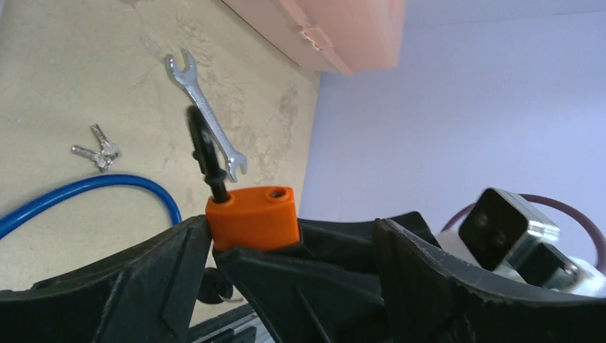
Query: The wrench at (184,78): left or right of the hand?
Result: I'm going with left.
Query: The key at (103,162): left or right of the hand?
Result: I'm going with left.
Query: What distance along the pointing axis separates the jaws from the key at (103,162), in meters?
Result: Looks like 0.134 m.
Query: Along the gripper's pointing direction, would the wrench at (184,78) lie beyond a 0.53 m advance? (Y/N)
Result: N
